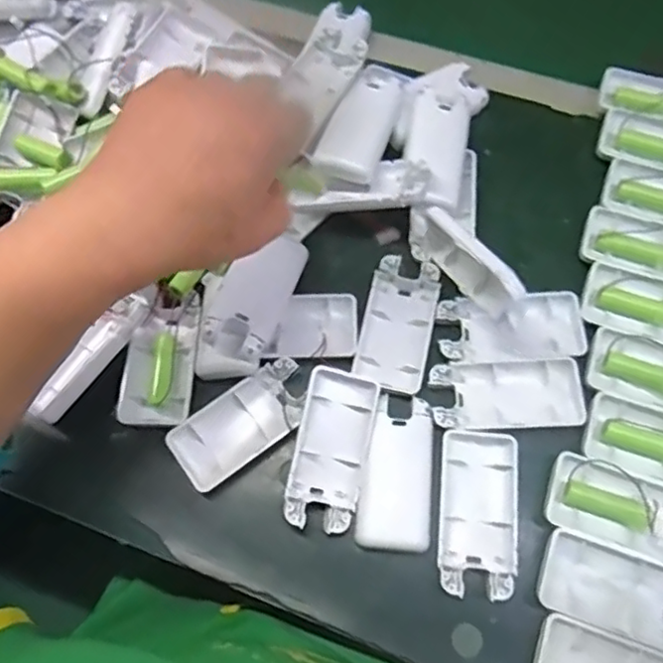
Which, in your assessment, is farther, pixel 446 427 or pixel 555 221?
pixel 555 221

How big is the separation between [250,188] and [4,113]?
0.897 ft

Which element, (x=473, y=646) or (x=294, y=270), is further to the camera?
(x=294, y=270)

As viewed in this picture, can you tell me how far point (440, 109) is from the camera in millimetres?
450

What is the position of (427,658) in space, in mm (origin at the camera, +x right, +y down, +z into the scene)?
(54, 186, 353)

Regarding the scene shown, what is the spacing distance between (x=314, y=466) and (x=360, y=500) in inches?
1.38

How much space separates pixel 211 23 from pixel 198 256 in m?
0.299

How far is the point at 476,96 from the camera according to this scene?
1.576 ft

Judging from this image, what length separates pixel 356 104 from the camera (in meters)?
0.443

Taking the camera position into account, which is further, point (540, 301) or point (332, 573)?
point (540, 301)

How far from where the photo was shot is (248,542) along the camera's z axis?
386 mm

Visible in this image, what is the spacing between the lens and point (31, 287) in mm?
262

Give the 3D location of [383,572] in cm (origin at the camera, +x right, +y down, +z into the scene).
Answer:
(3.1, 14.3, 36.9)

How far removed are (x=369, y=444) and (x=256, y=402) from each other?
3.07 inches

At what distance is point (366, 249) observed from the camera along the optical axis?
450mm

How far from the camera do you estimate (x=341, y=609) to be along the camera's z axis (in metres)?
0.361

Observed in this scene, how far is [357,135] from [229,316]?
0.160 meters

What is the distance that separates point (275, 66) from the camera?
46.5 cm

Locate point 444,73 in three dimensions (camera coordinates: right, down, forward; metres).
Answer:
(0.086, -0.196, 0.474)

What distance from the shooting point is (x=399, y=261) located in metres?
0.435

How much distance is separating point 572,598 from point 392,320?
0.203 meters
